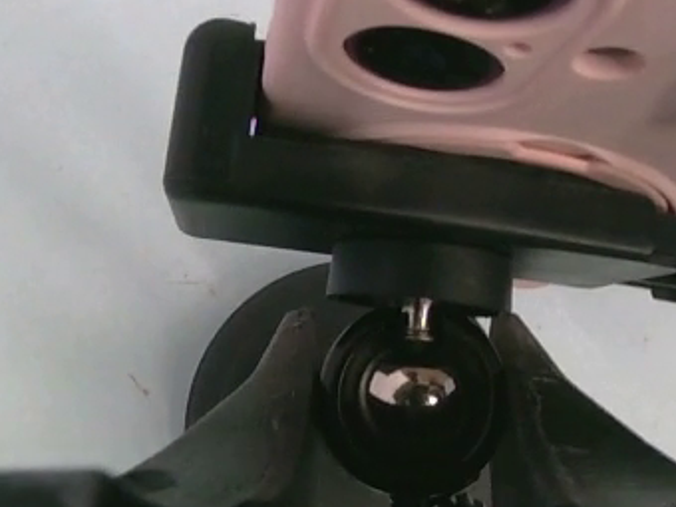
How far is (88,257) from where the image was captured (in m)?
0.286

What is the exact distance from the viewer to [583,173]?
0.098 m

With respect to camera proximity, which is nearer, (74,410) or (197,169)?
(197,169)

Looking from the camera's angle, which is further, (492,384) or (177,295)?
(177,295)

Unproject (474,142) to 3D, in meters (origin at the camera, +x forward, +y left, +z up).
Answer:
(0.093, -0.017, 0.014)

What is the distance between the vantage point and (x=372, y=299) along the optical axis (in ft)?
0.354

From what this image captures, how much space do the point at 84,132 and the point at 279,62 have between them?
0.229m

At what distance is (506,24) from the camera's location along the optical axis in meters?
0.070

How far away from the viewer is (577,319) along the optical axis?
28.9 centimetres

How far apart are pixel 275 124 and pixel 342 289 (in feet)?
0.082

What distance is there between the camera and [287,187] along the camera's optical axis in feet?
0.310

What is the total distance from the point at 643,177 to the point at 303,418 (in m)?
0.053

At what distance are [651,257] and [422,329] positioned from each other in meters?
0.033

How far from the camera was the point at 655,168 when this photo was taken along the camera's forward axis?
0.312ft

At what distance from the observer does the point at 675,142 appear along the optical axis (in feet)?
0.286

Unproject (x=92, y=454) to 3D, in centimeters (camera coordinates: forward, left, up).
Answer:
(27.2, 8.1, -6.7)

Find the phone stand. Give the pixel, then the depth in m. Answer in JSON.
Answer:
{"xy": [442, 205], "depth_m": 0.095}
